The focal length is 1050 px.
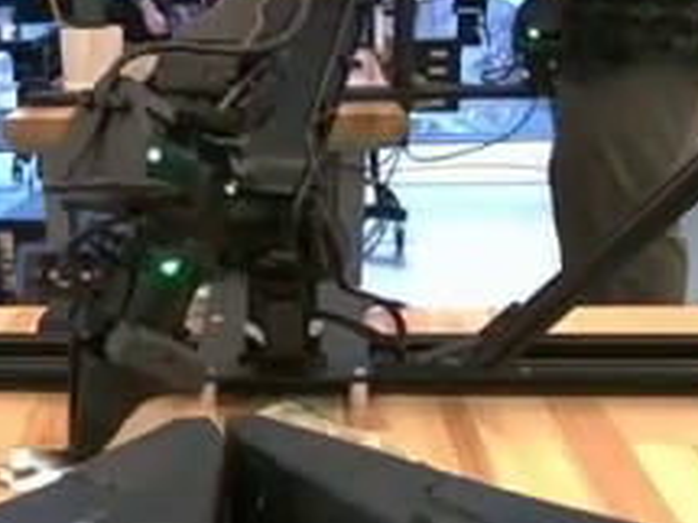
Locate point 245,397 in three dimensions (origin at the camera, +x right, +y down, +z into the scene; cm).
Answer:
(-7.6, 9.8, 75.7)

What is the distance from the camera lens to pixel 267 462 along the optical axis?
0.299 ft

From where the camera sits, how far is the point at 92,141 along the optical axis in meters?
0.58

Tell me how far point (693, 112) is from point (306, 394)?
1.03 meters

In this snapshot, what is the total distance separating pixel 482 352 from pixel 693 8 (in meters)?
0.97

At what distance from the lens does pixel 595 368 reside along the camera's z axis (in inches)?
31.51

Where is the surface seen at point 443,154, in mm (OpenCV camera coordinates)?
(329, -401, 4129)

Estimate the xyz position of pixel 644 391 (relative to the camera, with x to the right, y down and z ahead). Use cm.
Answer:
(20.0, 9.2, 79.2)

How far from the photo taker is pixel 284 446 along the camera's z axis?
0.10 meters

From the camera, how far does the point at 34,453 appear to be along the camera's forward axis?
669 mm

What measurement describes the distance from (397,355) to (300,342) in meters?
0.08

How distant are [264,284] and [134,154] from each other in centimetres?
21.7

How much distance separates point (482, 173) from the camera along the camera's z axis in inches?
165.09

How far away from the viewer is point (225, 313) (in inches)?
33.14

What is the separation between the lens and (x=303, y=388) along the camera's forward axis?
0.76m

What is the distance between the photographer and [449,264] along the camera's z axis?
347.7 cm

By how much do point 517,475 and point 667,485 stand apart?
0.278 ft
